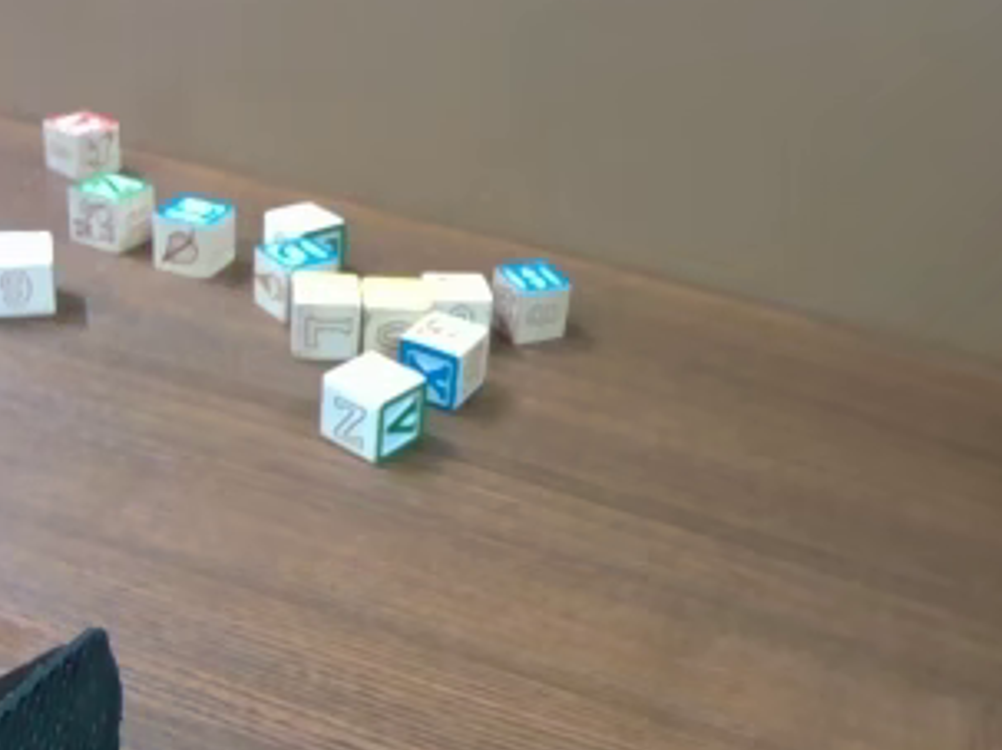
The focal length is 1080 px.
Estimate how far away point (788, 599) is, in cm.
40.1
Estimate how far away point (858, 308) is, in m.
0.636
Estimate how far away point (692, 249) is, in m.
0.643
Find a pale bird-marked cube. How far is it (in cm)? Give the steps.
Position in the image: (372, 404)
Opposite edges: (373, 355), (373, 460)
Size in the image = 460 - 355 = 105 px
True size: about 4.3 cm
Depth = focal length * true size / size in the image = 1080 * 4.3 / 105 = 44.2 cm
